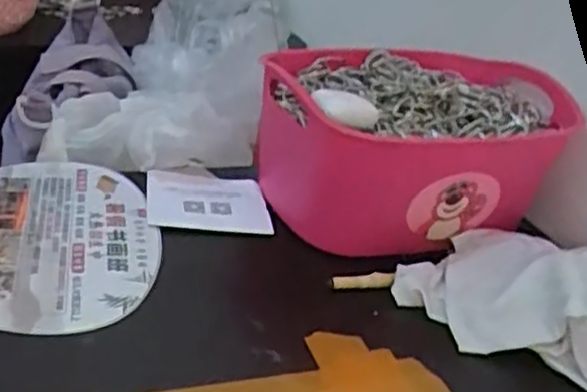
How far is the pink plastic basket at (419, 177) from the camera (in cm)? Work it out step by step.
Edges: (260, 122), (582, 122)
Actual size ≈ 29.6 cm
Size in pixels = 582 − 260 = 322 px
Focal length ≈ 710 px
Depth = focal length × actual size / size in pixels = 710 × 29.6 / 322 = 65.3 cm
